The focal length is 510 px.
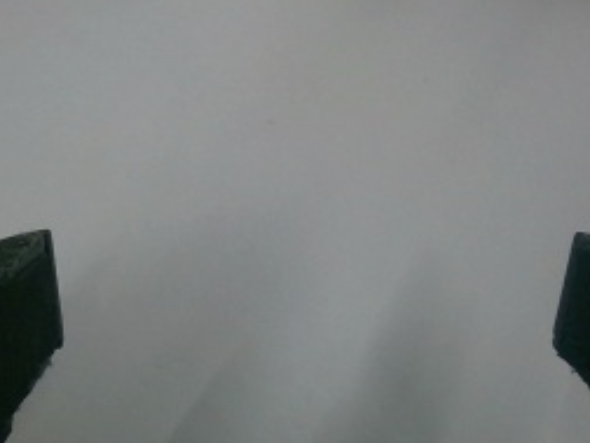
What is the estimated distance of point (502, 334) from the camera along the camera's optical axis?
0.520 ft

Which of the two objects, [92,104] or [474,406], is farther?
[92,104]

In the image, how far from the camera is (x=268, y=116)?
207 millimetres

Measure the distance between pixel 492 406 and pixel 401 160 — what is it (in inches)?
3.66

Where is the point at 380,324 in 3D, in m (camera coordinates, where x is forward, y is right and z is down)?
(0.157, 0.026, 0.031)

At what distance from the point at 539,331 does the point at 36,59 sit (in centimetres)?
22.3

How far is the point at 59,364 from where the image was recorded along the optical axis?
0.456 feet

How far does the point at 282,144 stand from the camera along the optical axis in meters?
0.198

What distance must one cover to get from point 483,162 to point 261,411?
0.418 ft

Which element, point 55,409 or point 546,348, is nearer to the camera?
point 55,409

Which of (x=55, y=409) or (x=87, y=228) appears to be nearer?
(x=55, y=409)

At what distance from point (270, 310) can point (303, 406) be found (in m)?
0.030

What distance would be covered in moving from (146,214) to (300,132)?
0.228 feet

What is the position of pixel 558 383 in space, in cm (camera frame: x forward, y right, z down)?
(15.1, 7.5, 4.6)

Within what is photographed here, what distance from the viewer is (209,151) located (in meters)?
0.192

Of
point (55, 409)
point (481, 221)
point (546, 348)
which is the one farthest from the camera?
point (481, 221)

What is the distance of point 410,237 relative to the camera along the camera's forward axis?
0.580ft

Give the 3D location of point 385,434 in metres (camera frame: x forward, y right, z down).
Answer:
(0.137, 0.024, 0.057)

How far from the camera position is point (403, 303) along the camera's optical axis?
161mm

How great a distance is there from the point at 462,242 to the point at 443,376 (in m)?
0.049

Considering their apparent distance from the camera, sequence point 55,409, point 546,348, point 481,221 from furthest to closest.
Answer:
point 481,221
point 546,348
point 55,409

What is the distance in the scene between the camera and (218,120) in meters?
0.203

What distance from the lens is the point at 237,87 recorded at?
0.215m
